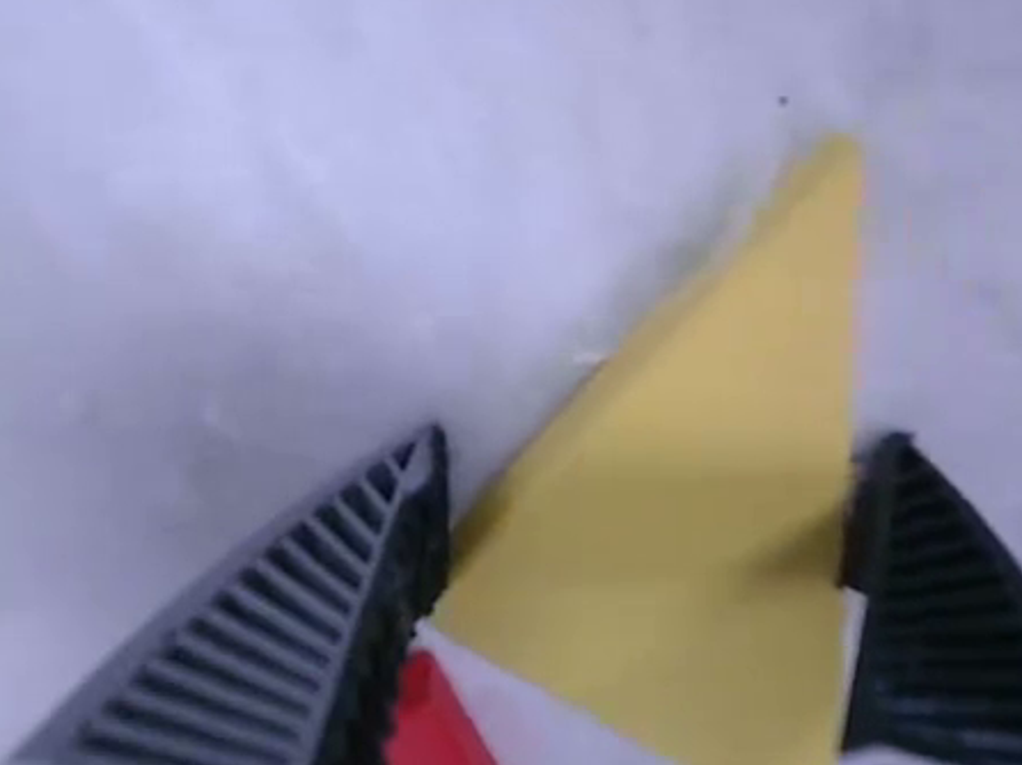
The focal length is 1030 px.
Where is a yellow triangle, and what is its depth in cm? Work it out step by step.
Location: (642, 571)
Edge pixels: (511, 469), (845, 483)
Size in the image = sqrt((845 - 511)^2 + (483 - 469)^2) = 334 px
Real size ≈ 3.7 cm
Distance from the camera = focal length * real size / size in the image = 1030 * 3.7 / 334 = 11.4 cm
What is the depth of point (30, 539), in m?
0.12
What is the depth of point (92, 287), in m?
0.10
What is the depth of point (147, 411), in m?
0.11
